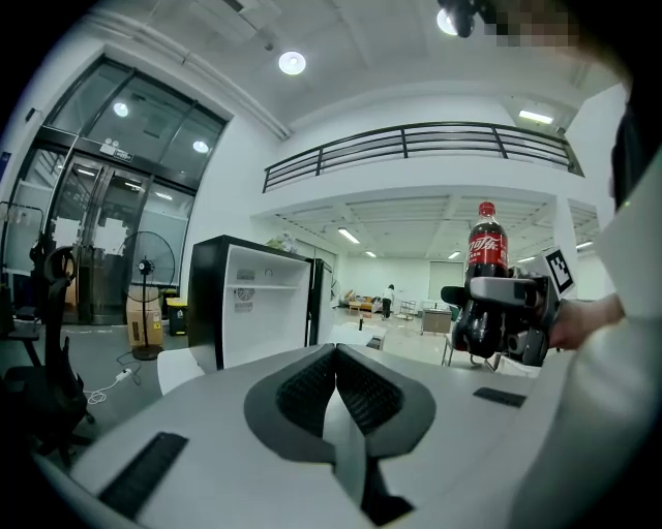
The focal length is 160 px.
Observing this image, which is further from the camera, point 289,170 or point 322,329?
point 289,170

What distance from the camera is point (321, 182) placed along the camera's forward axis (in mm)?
2485

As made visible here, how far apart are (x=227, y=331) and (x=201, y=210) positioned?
3024 mm

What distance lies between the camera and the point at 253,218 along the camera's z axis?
11.211ft

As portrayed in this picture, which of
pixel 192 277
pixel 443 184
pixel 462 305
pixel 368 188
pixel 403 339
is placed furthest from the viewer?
pixel 403 339

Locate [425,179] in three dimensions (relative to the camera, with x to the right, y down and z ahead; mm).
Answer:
(1220, -1139, 1718)

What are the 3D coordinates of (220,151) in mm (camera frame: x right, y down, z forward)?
(-2402, -2472, 2483)

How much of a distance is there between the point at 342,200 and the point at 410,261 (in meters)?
4.98

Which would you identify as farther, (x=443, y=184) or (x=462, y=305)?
(x=443, y=184)

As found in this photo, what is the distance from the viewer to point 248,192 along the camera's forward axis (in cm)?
321.4

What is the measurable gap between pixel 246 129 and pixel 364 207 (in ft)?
11.71

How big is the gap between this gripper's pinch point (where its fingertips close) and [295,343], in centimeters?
70.3

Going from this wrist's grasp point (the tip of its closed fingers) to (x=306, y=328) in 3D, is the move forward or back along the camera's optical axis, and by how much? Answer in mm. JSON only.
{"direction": "forward", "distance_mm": 591}

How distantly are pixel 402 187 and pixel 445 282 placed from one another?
18.691 ft

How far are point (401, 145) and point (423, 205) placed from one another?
117.5cm

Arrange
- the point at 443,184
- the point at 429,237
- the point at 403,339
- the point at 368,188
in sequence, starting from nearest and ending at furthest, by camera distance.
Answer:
the point at 443,184, the point at 368,188, the point at 403,339, the point at 429,237

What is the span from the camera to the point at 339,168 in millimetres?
2620

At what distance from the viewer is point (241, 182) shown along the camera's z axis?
301.8 cm

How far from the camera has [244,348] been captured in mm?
633

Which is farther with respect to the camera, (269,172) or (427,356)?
(269,172)

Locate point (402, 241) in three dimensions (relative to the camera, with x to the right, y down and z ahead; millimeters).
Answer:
(2263, -793, 4744)

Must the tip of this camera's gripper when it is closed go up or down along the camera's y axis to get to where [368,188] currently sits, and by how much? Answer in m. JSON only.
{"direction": "up", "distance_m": 1.166}

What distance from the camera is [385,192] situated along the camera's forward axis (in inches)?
81.41

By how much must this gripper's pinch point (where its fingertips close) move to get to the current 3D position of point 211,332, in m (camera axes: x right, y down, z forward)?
(-0.361, 0.141, 0.259)

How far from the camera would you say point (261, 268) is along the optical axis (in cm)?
72.3

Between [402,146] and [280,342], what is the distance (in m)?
3.03

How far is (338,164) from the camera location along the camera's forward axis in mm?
2613
